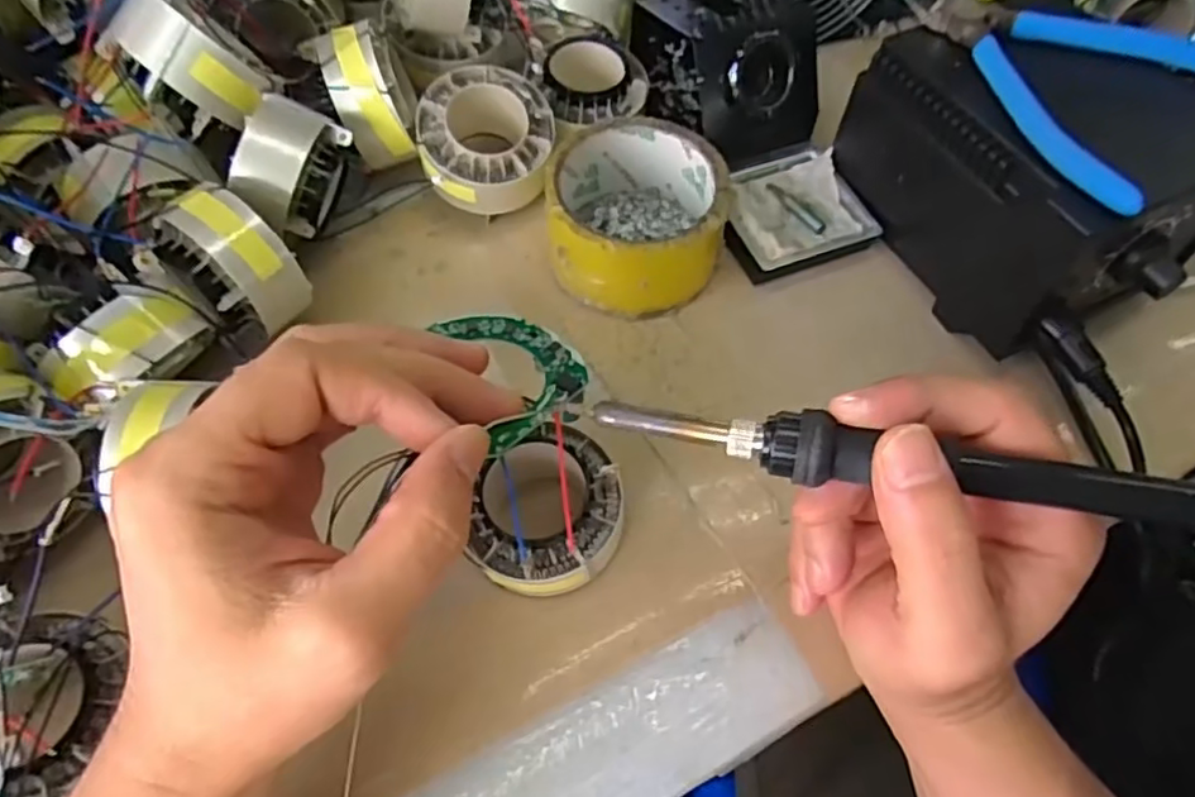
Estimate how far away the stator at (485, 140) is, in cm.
37.7
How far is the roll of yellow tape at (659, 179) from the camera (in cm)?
37.0
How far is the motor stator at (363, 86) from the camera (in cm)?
38.1
